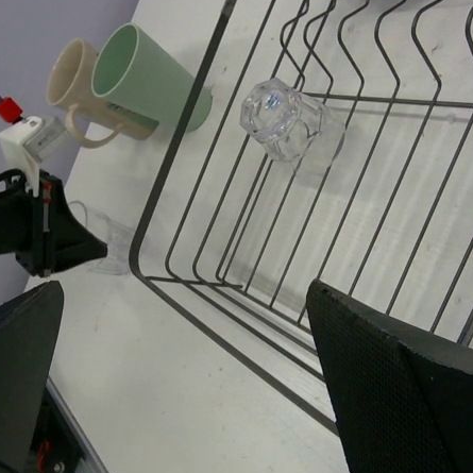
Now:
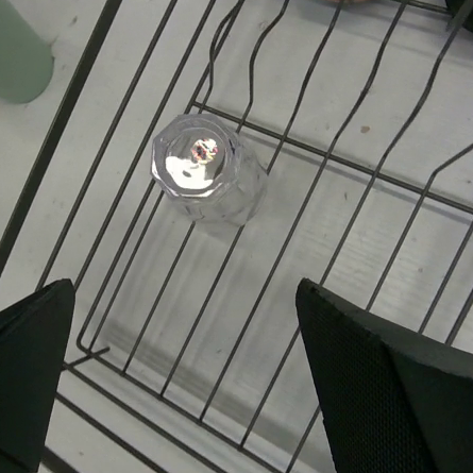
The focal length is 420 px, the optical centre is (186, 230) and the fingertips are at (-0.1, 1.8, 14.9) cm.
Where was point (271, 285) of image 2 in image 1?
[349, 215]
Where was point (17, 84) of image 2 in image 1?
[189, 116]
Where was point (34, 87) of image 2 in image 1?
[200, 118]
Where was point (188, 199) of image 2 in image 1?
[265, 136]
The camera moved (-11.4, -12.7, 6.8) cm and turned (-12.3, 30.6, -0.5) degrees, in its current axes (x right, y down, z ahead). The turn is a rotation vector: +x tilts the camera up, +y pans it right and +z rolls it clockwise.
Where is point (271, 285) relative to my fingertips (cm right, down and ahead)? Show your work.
In image 1: (349, 215)
Lens distortion: small
Corrected for the turn = (349, 215) rotated by (12.3, -30.6, 0.5) degrees = (118, 124)
Disparity in y = 124 − 285 = -161 px
Pixels from centre = 124 − 230 = -106 px
Depth = (focal length × move down − pixels from centre × move ahead) ÷ disparity = (420 × (-12.7) − (-106) × 6.8) ÷ (-161) = (-5334 − (-720.8)) ÷ (-161) = -4613.2 ÷ (-161) = 28.7 cm
Right of the camera = (x − centre x) × depth ÷ focal length = (271 − 186) × 28.7 ÷ 420 = 5.8 cm
Down from the camera = (y − centre y) × depth ÷ focal length = (285 − 230) × 28.7 ÷ 420 = 3.8 cm
Offset = (right, down, depth) − fingertips = (5.8, 3.8, 28.7) − (-0.1, 1.8, 14.9) = (5.9, 2.0, 13.8) cm
Between the fingers? no
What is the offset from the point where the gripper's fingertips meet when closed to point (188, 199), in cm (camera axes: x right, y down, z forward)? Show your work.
In image 1: (265, 136)
Lens distortion: small
Corrected for the turn = (265, 136) rotated by (12.3, -30.6, 0.5) degrees = (31, 25)
Disparity in y = 25 − 199 = -174 px
Pixels from centre = 25 − 230 = -205 px
Depth = (focal length × move down − pixels from centre × move ahead) ÷ disparity = (420 × (-12.7) − (-205) × 6.8) ÷ (-174) = (-5334 − (-1394)) ÷ (-174) = -3940 ÷ (-174) = 22.6 cm
Right of the camera = (x − centre x) × depth ÷ focal length = (188 − 186) × 22.6 ÷ 420 = 0.1 cm
Down from the camera = (y − centre y) × depth ÷ focal length = (199 − 230) × 22.6 ÷ 420 = -1.7 cm
Offset = (right, down, depth) − fingertips = (0.1, -1.7, 22.6) − (-0.1, 1.8, 14.9) = (0.2, -3.5, 7.7) cm
Between the fingers? no
